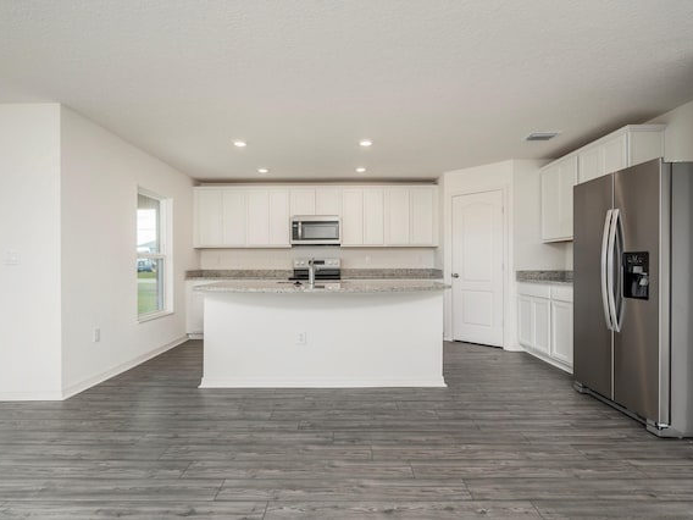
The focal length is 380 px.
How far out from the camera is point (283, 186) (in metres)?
5.89

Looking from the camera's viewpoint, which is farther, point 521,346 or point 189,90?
point 521,346

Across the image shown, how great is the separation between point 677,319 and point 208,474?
116 inches

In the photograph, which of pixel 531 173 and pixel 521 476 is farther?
pixel 531 173

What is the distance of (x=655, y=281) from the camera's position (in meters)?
2.44

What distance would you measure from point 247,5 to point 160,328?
4050mm

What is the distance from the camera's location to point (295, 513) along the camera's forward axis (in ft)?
5.62

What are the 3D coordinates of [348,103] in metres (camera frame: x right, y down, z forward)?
(0.01, -1.27, 3.06)

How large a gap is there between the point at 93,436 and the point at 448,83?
341 cm

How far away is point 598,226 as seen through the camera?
2.99 metres

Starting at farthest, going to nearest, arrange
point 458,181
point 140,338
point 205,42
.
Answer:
point 458,181 > point 140,338 > point 205,42

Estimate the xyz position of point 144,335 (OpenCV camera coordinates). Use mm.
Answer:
(-2350, 874, 4387)

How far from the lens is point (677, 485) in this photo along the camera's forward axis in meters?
1.93

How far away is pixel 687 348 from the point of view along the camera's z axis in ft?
7.85

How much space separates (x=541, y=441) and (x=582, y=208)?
1951mm

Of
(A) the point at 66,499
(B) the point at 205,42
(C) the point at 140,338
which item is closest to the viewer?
(A) the point at 66,499

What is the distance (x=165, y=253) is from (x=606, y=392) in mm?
5127

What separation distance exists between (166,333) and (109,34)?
3.74 metres

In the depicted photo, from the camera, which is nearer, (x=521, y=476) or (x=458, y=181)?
(x=521, y=476)

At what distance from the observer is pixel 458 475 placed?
2008mm

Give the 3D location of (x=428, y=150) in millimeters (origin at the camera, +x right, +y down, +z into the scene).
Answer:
(961, -1274, 4425)

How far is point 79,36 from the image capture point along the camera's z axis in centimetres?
214

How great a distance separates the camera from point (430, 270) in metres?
6.12
